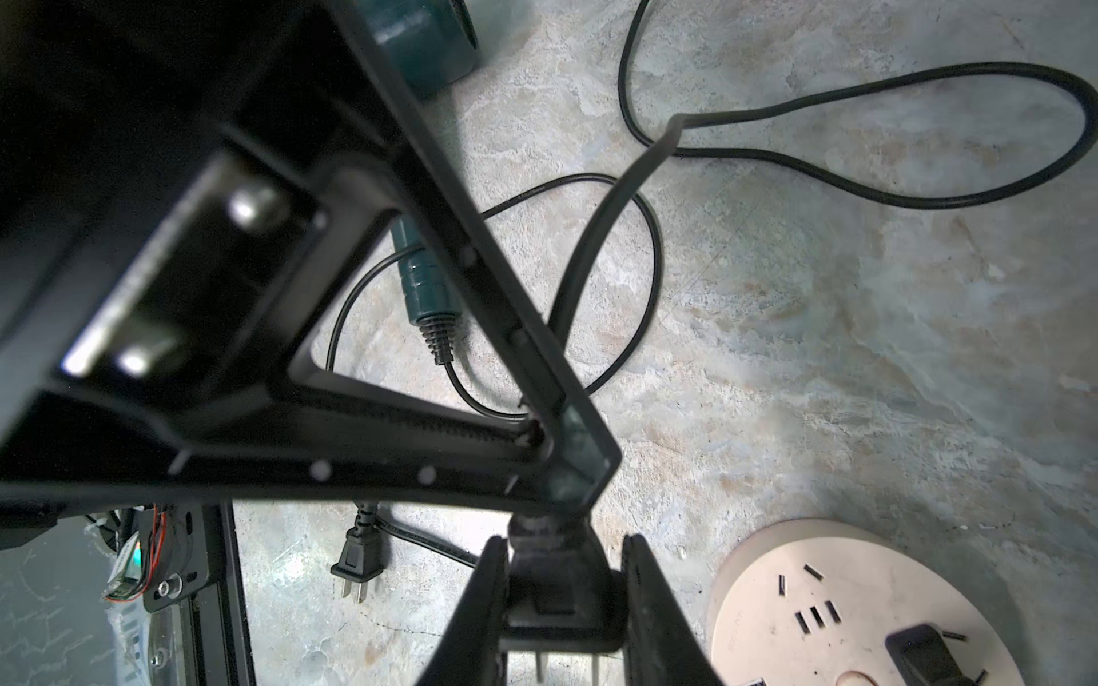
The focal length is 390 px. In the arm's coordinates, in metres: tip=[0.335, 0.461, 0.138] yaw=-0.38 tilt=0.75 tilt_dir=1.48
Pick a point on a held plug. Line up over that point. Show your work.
Held plug: at (557, 606)
Spot straight below the gripper: (559, 559)
Error right in the picture ≈ 0.004 m
Error up in the picture ≈ -0.004 m
Picture right, in the arm's axes = (cos(yaw), sin(yaw)) = (cos(-0.38), sin(-0.38)) = (0.929, -0.371)
Picture up, in the arm's axes = (-sin(yaw), cos(yaw)) = (0.371, 0.929)
Move = error right · picture right + error up · picture up = 0.004 · (0.929, -0.371) + (-0.004) · (0.371, 0.929) = (0.002, -0.005) m
New position = tip + move = (0.335, 0.461) + (0.002, -0.005) = (0.337, 0.456) m
Length of the move = √(0.002² + (-0.005)²) = 0.005 m
Lined up before moving (within 0.02 m)? 0.005 < 0.02, so yes
